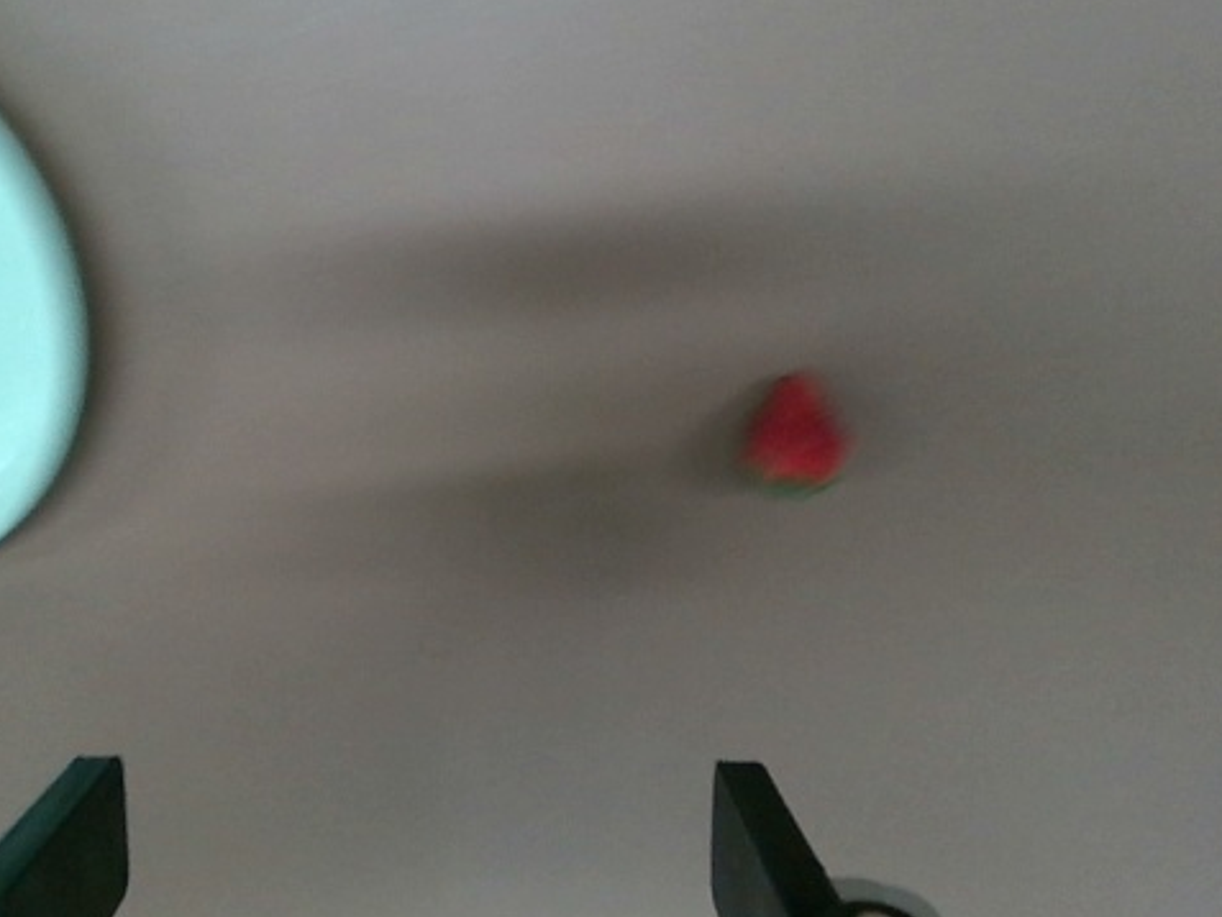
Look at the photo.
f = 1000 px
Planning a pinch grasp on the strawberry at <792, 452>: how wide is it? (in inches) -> 1.2
